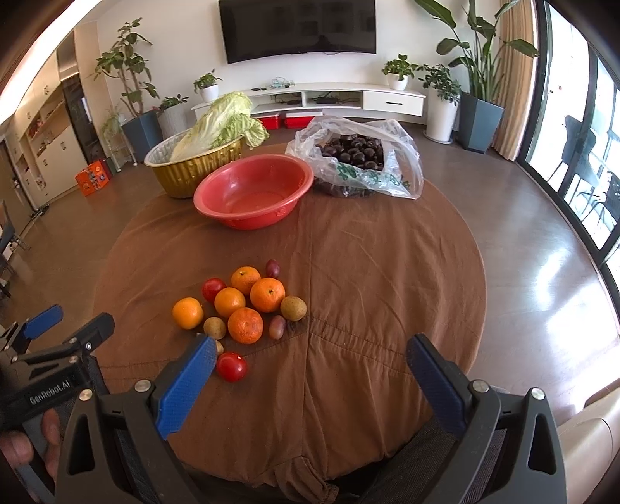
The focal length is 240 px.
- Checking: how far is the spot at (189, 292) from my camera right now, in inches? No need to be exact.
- About 11in from the camera.
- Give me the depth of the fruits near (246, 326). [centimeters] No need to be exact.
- About 23cm.
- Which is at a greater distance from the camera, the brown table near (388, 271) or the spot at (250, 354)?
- The brown table near (388, 271) is further.
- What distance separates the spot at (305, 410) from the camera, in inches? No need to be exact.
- 8in or so.
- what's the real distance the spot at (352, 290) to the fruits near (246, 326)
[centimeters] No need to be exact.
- Looks like 13cm.
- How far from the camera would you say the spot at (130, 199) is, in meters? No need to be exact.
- Maybe 1.50m.
